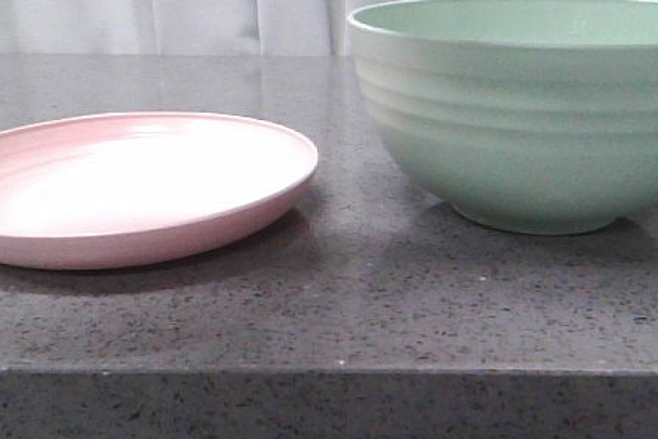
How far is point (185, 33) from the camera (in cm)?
82.6
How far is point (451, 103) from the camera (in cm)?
29.3
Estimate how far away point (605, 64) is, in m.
0.267
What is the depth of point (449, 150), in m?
0.307
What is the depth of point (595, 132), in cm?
28.1
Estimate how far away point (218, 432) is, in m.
0.260
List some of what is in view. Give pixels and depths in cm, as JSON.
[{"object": "pink plate", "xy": [15, 197], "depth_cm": 39.4}]
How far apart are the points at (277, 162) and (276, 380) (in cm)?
20.0
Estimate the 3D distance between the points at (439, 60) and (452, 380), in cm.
12.5
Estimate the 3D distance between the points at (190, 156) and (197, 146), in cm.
0.9
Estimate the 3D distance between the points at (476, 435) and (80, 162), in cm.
30.1
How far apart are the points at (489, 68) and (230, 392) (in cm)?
15.3
